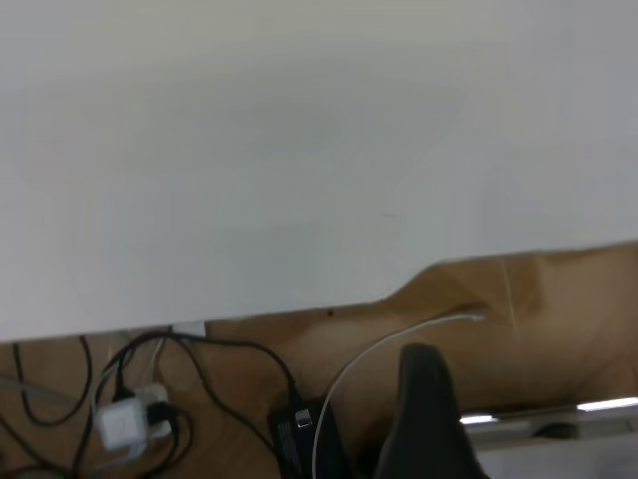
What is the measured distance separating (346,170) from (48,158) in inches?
8.39

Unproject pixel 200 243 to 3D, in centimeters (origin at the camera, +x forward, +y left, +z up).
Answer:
(43.6, 8.9, 0.2)

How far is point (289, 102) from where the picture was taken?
45.1cm

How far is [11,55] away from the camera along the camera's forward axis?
0.45m

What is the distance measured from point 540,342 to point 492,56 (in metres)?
0.72

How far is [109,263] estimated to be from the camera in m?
0.43

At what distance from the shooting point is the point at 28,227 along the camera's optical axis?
433 millimetres

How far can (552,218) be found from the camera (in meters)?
0.45

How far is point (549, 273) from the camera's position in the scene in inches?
43.06

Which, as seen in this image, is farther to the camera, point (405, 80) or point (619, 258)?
point (619, 258)

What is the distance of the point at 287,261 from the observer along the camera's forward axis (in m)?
0.44

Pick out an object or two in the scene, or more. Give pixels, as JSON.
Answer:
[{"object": "power strip", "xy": [131, 424]}]

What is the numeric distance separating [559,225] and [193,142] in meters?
0.27

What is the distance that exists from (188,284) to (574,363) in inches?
32.50

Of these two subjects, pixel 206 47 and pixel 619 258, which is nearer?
pixel 206 47

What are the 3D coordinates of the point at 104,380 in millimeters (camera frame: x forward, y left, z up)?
(1021, 367, -222)

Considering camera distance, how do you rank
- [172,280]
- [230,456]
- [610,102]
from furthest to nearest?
[230,456] → [610,102] → [172,280]

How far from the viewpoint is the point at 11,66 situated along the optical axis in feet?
1.47
